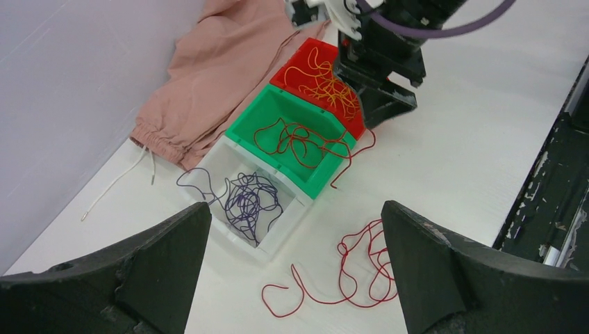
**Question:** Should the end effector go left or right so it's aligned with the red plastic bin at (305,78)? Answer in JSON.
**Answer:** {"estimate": "right"}

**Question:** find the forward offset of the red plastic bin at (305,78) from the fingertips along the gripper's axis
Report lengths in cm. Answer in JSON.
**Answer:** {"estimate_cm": 40.0}

